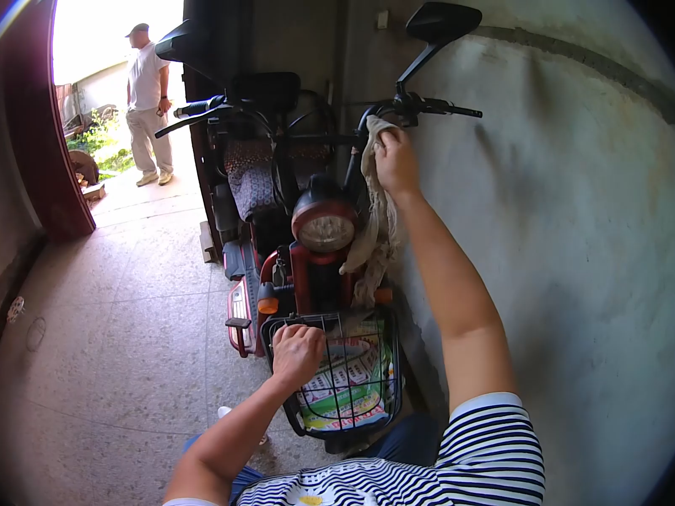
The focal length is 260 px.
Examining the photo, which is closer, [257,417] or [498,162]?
[257,417]

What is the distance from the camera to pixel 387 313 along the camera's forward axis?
21.37 inches

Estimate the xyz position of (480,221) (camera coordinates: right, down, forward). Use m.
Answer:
(0.333, -0.075, 0.536)

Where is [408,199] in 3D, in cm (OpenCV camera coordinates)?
(9.5, -7.2, 33.3)

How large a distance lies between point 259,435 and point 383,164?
0.449 metres

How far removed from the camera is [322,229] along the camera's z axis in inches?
18.39

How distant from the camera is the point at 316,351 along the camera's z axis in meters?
0.401

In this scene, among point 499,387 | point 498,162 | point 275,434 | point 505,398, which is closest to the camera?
point 505,398

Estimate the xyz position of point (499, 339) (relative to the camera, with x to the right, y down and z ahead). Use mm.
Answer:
(186, 96, 241)

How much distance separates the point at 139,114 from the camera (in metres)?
1.602

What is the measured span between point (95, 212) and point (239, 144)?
79.22 inches

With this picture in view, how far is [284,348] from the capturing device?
40.3 cm

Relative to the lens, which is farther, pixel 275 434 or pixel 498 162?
pixel 275 434

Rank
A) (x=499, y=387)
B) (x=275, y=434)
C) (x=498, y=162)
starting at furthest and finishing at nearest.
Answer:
(x=275, y=434) → (x=498, y=162) → (x=499, y=387)

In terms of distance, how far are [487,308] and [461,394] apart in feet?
0.338

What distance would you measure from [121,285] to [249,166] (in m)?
1.128

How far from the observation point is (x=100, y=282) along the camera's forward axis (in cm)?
115.5

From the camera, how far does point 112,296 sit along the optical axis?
110.0cm

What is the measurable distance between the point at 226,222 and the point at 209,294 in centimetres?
38.3

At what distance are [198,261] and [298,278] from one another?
1.124 m

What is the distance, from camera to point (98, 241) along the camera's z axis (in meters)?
1.394

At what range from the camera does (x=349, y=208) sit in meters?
0.412
